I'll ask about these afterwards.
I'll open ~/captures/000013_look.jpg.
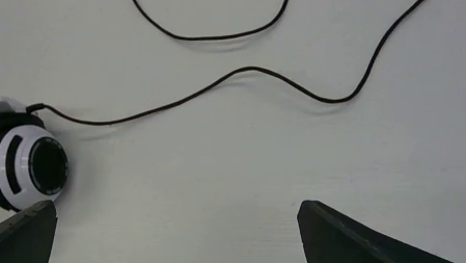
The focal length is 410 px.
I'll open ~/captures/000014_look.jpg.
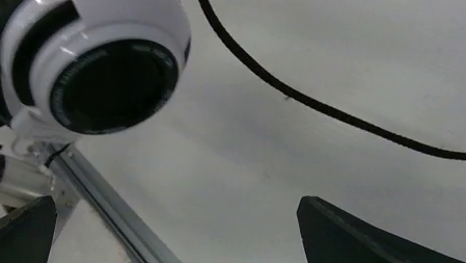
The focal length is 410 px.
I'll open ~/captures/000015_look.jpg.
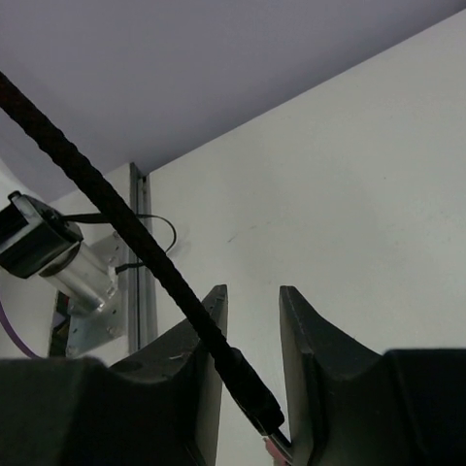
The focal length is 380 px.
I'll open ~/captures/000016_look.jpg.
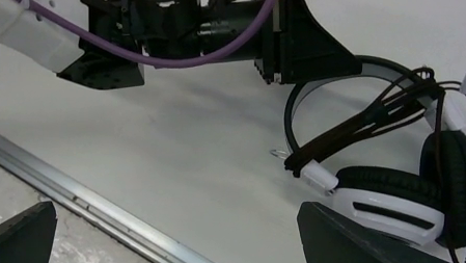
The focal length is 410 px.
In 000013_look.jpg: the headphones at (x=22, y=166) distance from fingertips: 32 cm
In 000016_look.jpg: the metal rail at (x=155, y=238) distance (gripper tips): 34 cm
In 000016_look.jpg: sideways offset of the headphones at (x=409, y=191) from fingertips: 19 cm right
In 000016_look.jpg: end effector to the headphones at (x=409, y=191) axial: 11 cm
